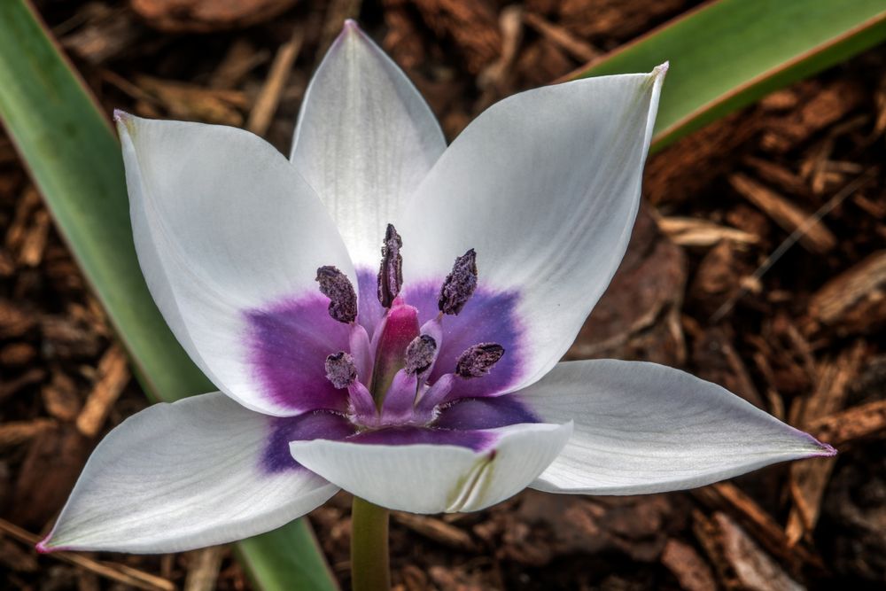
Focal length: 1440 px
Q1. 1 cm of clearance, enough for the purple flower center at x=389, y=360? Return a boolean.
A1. false

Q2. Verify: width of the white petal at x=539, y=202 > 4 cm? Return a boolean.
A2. false

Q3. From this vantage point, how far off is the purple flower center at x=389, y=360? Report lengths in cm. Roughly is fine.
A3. 13

